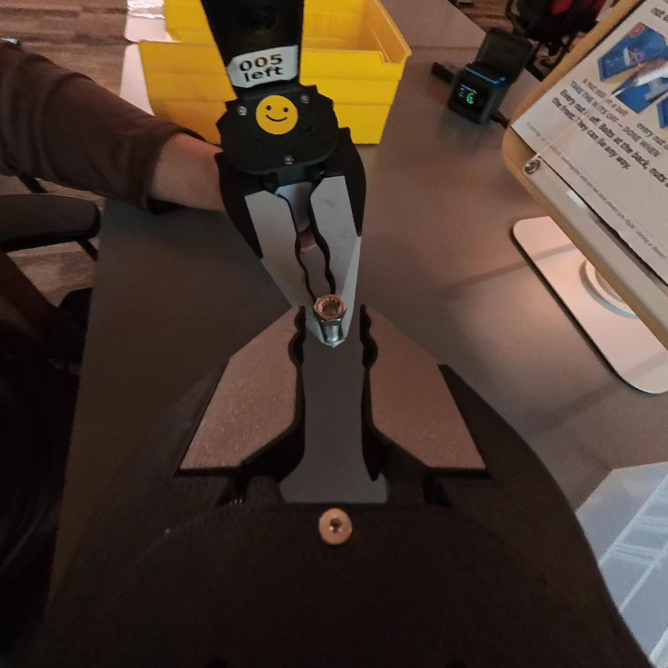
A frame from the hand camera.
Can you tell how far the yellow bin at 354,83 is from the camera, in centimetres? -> 32.6 cm
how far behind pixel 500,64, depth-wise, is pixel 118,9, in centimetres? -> 187.7 cm
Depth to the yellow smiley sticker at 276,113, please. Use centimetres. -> 17.5 cm
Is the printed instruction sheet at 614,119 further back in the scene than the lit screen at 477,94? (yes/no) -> No
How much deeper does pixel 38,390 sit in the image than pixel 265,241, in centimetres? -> 8.7 cm
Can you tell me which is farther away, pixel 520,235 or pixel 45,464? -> Pixel 520,235
